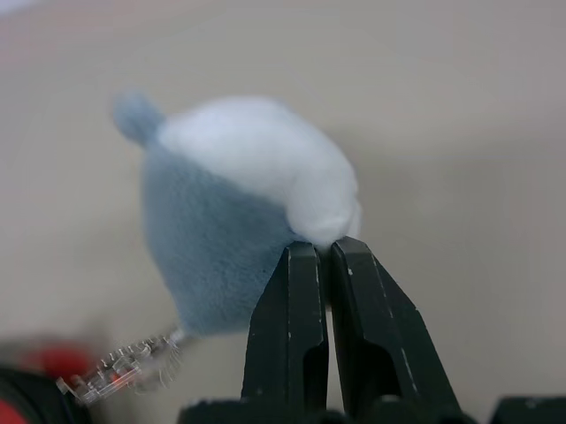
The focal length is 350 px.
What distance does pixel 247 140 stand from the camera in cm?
8.7

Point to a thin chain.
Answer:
[125,370]

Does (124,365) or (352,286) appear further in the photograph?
(124,365)

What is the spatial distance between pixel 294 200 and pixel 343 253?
0.058 ft

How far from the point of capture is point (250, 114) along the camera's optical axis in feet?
0.297

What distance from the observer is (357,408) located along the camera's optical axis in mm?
67

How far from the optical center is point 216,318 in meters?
0.099

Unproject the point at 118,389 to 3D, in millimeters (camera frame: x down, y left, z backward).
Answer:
(66, 59, -128)

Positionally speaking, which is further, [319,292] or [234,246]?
[234,246]

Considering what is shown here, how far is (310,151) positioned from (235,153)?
0.062 feet

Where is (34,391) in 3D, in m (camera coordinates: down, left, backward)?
(0.064, 0.087, -0.123)

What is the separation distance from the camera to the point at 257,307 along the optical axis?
6.7 centimetres

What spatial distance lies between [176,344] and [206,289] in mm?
43

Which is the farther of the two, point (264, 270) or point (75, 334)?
point (75, 334)

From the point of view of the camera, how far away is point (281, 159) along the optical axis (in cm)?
8.7

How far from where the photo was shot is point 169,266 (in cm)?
10.1

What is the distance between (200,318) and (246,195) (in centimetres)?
4.0

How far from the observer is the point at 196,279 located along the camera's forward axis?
98 millimetres
